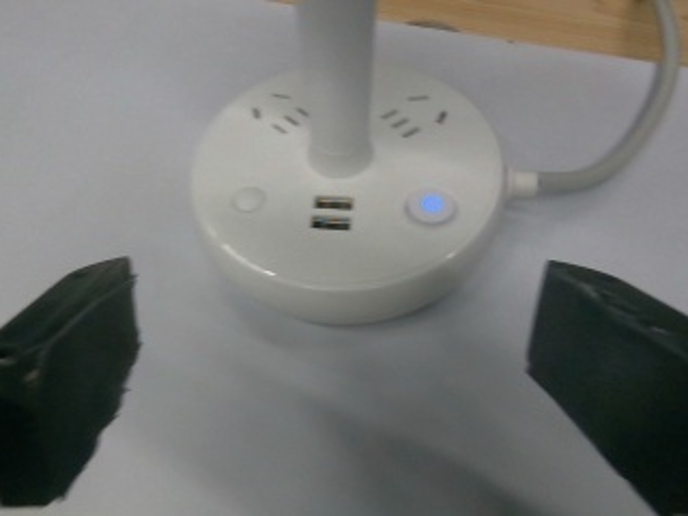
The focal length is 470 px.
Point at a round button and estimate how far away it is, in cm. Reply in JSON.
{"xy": [428, 203], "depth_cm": 15.9}
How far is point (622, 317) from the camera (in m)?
0.07
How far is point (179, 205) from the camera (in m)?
0.21
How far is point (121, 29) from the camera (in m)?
0.29
